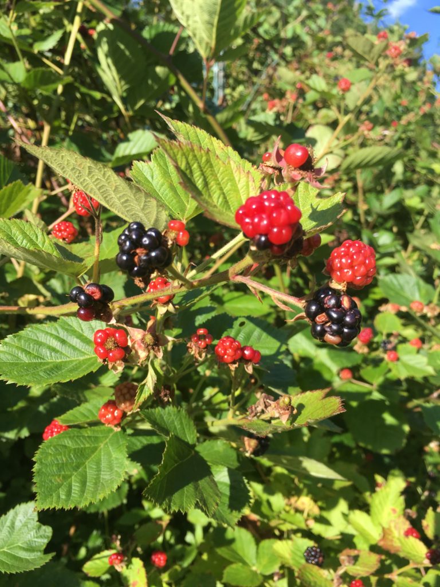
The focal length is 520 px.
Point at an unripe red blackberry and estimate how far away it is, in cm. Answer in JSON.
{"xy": [352, 263], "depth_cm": 18.6}
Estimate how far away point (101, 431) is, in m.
0.253
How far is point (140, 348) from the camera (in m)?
0.212
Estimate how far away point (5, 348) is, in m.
0.239
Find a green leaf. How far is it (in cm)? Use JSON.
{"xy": [103, 185], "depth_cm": 18.1}
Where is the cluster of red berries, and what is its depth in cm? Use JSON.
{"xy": [270, 220], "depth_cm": 15.2}
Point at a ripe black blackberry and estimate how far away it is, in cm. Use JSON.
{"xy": [142, 250], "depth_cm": 17.3}
